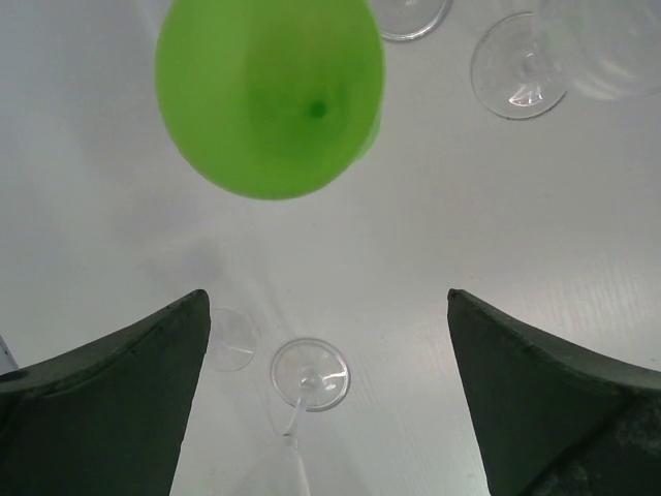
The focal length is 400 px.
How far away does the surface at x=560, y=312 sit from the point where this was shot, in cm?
The surface at x=560, y=312 sits about 31.1 centimetres away.
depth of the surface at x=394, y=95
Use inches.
Estimated at 11.4 inches.
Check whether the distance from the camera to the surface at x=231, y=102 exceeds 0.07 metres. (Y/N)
Y.
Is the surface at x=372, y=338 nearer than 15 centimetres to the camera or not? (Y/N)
N.
